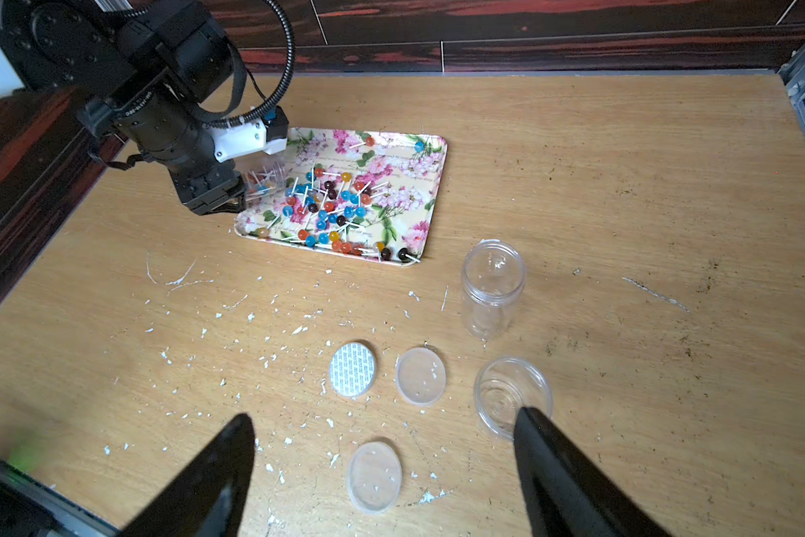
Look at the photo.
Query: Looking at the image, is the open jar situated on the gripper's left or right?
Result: right
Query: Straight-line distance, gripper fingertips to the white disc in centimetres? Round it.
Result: 29
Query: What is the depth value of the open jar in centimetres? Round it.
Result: 34
